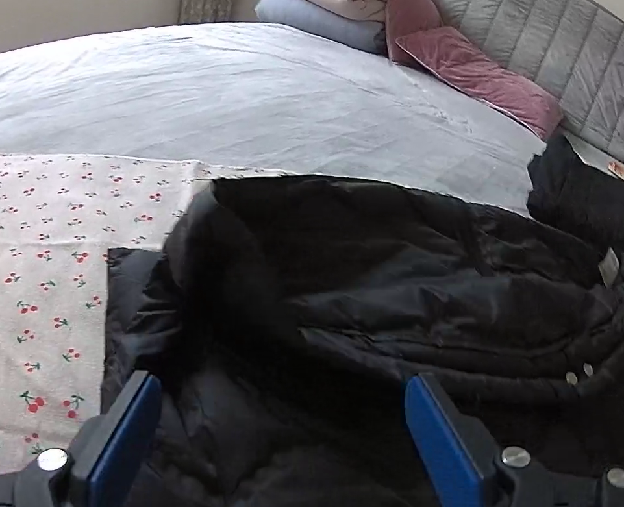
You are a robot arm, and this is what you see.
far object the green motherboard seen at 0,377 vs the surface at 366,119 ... not visible
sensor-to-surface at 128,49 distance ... 34 inches
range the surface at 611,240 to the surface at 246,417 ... 27 inches
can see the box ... N
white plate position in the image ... no white plate in this image
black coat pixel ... 363,387
